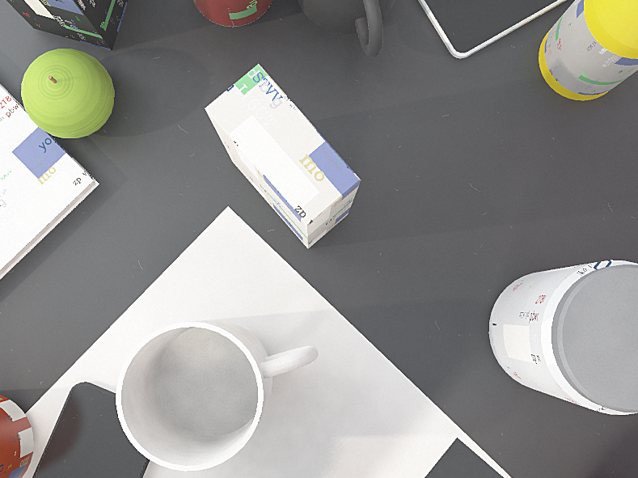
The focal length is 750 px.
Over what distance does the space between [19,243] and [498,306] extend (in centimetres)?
35.3

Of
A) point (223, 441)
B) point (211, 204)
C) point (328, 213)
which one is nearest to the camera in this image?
point (328, 213)

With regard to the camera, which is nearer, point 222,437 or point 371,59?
point 222,437

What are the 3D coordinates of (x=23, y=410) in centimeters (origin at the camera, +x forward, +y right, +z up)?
(55.6, -21.8, -12.6)

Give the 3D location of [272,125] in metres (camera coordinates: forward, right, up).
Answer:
(0.422, -0.026, 0.063)

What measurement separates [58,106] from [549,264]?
37.5cm

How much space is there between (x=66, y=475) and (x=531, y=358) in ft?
1.11

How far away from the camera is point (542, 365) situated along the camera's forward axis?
44.2 centimetres

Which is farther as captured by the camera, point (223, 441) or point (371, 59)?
point (371, 59)

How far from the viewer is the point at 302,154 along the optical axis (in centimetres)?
42.0

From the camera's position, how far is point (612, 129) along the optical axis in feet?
1.91

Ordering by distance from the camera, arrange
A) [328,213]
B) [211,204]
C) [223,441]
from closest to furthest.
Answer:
[328,213]
[223,441]
[211,204]

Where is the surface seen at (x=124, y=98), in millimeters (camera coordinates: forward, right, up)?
(580, -150, 108)

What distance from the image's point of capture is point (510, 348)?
504 millimetres

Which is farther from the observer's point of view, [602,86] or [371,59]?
[371,59]

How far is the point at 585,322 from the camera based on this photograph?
1.359 feet

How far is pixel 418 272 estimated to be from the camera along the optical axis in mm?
569

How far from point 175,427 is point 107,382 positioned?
0.06 metres

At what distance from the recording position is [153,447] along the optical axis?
1.512ft

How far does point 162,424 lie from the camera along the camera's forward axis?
0.52 m

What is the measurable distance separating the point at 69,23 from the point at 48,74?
0.155ft

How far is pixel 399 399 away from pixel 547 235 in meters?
0.17

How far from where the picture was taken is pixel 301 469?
554 mm
